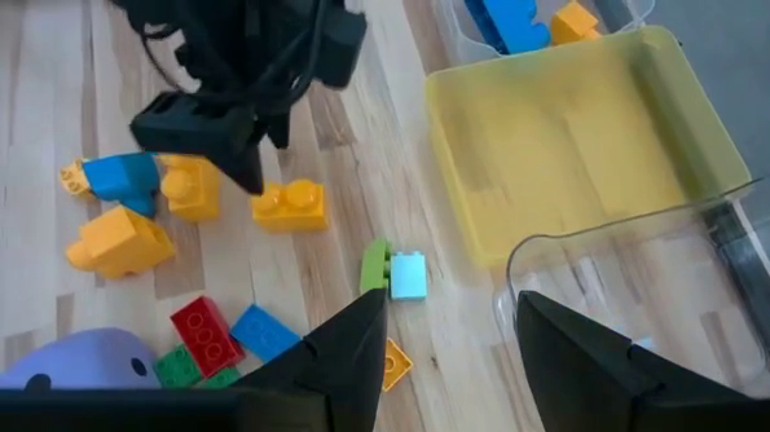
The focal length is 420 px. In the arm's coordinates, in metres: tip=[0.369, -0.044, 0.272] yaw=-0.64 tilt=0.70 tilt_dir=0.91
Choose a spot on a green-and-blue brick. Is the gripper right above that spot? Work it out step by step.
Green-and-blue brick: pixel (394, 274)
Spot straight below the gripper: (419, 360)
Error right in the image ≈ -0.024 m
Error up in the image ≈ 0.073 m
Image right, in the arm's axes = (cos(yaw), sin(yaw)) = (cos(-0.64), sin(-0.64)) = (0.802, -0.597)
Image up, in the arm's axes = (-sin(yaw), cos(yaw)) = (0.597, 0.802)
Move = error right × image right + error up × image up = -0.024 × (0.802, -0.597) + 0.073 × (0.597, 0.802) = (0.024, 0.073) m
Target = tip + move = (0.369, -0.044) + (0.024, 0.073) = (0.393, 0.029) m
Distance to move = √(0.024² + 0.073²) = 0.077 m
Lined up (within 0.02 m)? 0.077 ≥ 0.02, so no
